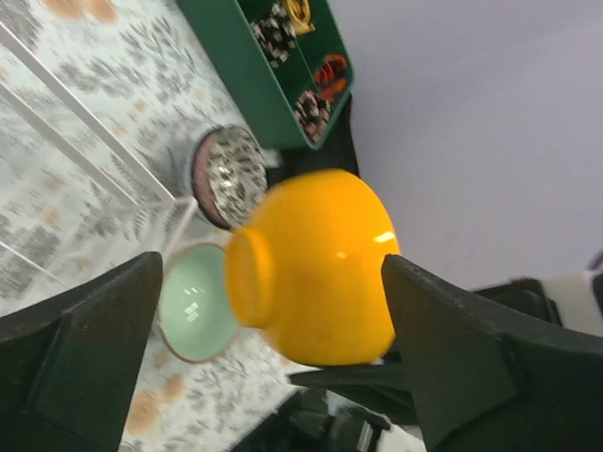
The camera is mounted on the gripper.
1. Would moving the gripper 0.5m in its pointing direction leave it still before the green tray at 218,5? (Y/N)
N
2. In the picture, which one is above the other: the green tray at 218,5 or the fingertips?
the green tray at 218,5
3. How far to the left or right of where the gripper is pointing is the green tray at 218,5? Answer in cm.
6.5cm left
